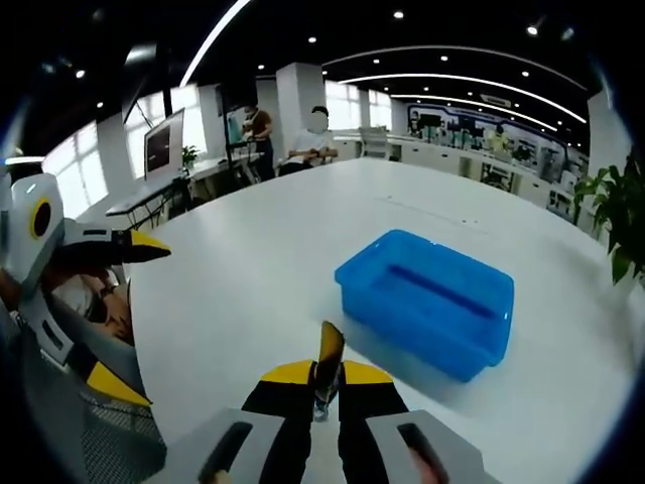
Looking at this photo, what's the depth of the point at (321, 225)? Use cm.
39.8 cm
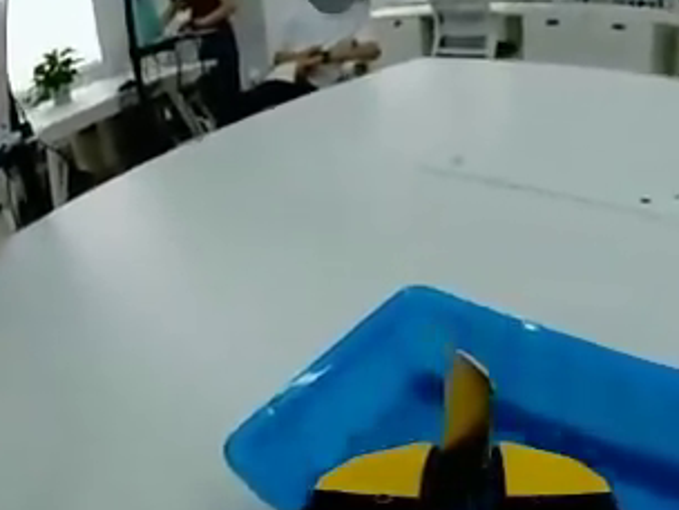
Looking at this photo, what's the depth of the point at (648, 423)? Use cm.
15.5 cm
